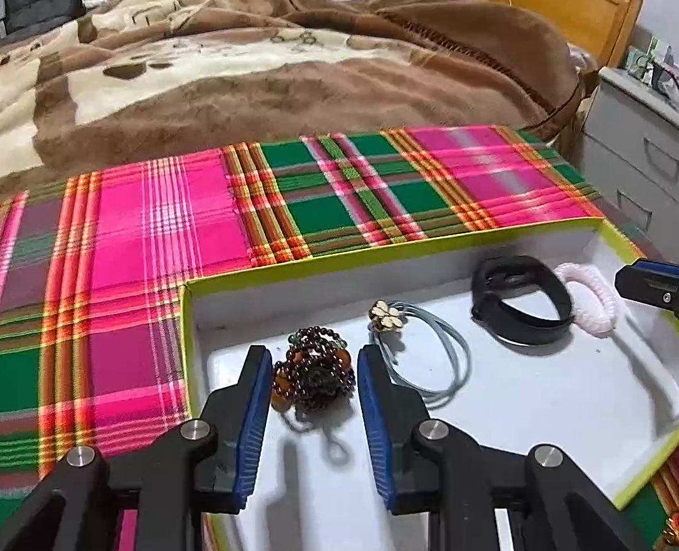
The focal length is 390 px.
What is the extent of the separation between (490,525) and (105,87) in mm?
673

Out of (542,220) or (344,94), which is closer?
(542,220)

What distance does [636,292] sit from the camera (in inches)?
6.73

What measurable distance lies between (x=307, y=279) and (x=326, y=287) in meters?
0.011

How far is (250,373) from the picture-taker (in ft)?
0.342

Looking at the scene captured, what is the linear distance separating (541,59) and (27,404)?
945mm

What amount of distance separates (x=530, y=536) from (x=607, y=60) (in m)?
1.290

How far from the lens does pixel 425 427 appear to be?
81 millimetres

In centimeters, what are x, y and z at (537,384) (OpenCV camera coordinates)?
(10.2, 5.7, 17.4)

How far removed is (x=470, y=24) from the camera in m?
0.711

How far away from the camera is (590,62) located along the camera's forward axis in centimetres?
78.2

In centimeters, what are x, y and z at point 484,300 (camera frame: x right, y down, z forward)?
(7.5, 1.3, 18.9)

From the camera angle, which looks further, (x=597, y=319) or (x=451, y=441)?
(x=597, y=319)

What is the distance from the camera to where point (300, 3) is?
1.000m

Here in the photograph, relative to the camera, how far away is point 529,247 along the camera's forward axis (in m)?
0.220

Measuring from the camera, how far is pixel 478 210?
0.272 metres

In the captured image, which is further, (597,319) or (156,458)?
(597,319)

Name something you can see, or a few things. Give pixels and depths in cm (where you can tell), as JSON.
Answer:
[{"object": "bead bracelet", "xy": [313, 378]}, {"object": "white tray", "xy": [510, 420], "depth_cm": 16.0}]
